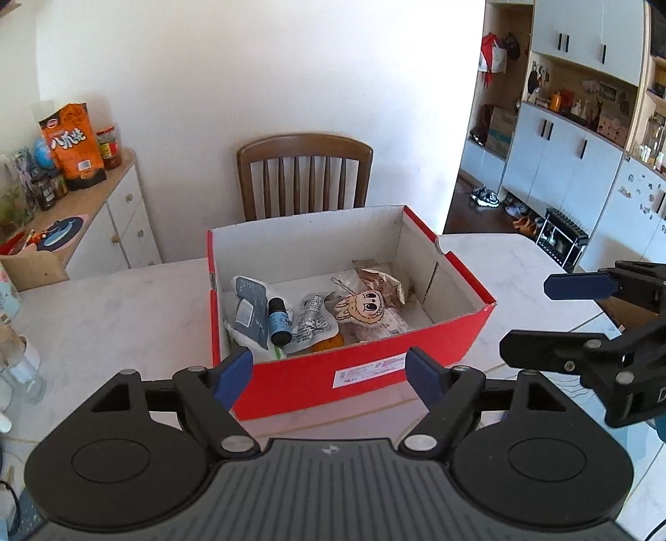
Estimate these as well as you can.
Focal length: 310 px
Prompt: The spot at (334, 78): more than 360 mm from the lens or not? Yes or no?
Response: yes

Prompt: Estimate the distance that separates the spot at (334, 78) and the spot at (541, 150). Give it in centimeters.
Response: approximately 185.4 cm

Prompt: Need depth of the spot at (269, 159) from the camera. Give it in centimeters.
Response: approximately 95.8 cm

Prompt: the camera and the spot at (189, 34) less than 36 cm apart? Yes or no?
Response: no

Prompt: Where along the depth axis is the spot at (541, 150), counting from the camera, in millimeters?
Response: approximately 1804 mm

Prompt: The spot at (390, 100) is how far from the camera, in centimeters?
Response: approximately 97.2 cm

